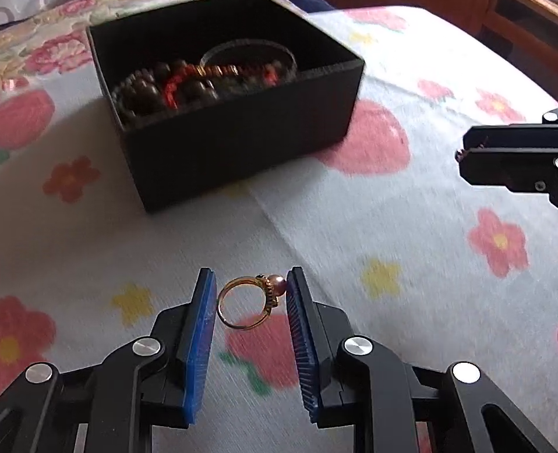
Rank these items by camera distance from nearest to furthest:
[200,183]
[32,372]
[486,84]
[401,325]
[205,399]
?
[32,372] < [205,399] < [401,325] < [200,183] < [486,84]

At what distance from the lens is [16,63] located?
73.7 centimetres

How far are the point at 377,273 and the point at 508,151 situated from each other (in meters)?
0.08

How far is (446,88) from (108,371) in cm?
30.4

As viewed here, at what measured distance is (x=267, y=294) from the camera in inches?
4.92

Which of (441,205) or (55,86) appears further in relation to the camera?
(55,86)

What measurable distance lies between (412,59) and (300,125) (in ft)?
0.62

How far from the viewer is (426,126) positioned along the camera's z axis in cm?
23.0

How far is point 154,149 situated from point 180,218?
4.2 cm

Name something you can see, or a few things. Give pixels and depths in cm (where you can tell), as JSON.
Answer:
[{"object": "gold ring", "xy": [247, 306]}, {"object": "bed cover", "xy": [370, 201], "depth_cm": 18.7}, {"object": "black open box", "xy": [232, 103], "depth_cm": 14.2}]

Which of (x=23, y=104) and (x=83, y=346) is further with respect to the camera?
(x=23, y=104)

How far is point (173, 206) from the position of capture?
17.5 centimetres

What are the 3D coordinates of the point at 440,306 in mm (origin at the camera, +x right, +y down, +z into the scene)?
(76, 39, 154)

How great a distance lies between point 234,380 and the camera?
0.427ft

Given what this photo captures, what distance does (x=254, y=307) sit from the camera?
0.15m

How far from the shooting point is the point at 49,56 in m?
0.76

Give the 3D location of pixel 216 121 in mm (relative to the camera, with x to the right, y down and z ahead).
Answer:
(-26, -44, 145)

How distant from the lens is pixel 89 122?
20.6cm
